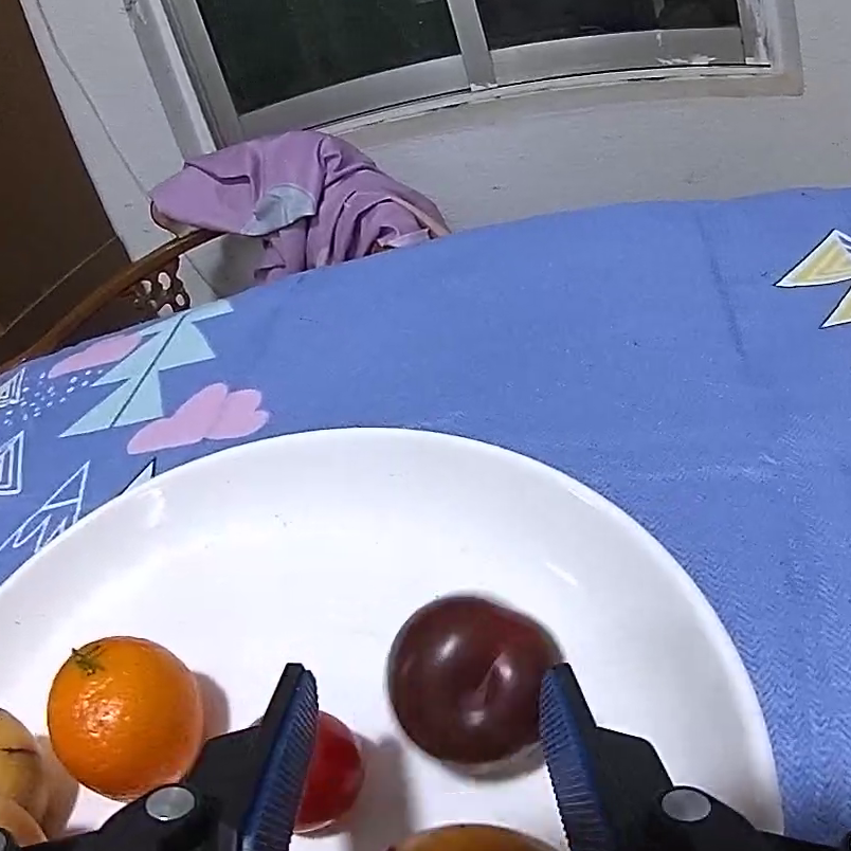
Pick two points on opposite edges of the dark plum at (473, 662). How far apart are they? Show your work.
Physical size ≈ 3.7 cm
Edges: (443, 763), (492, 599)
Size in the image = √((492 - 443)² + (763 - 599)²) = 171 px
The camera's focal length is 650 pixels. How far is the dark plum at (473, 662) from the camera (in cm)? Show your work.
Distance = focal length · physical size / size in the image = 650 · 3.7 / 171 = 14.1 cm
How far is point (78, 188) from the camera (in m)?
1.08
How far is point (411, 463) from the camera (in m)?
0.20
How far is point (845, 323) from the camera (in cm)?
24.4
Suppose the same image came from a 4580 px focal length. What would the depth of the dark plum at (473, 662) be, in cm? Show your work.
Distance = focal length · physical size / size in the image = 4580 · 3.7 / 171 = 99.1 cm
